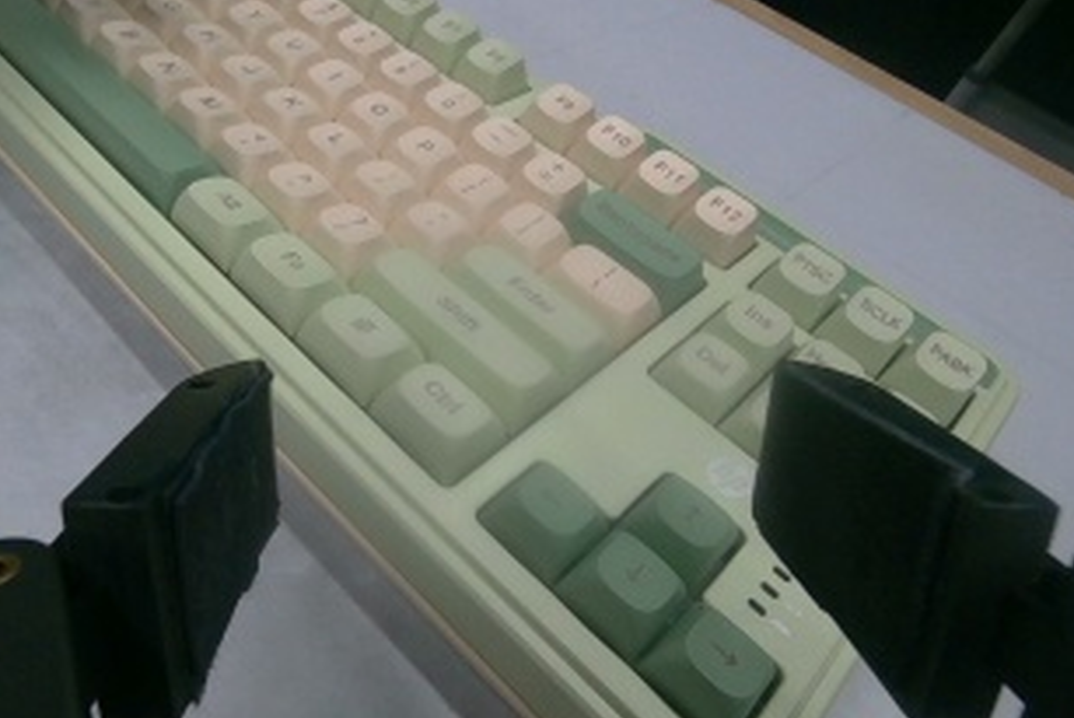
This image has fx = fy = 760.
Q1. If the image is rotated 180 degrees, which side of the green space bar does the Ctrl key at (428, 411) end up on: right or left?
A1. Left

Q2. Suppose a camera move to centre the green space bar is too large. Which side of centre will the green space bar end up on, right or left?
A2. Right

Q3. Which vertical edge of the frame is the closest one to the keyboard at (372, 208), right or left?
A3. Left

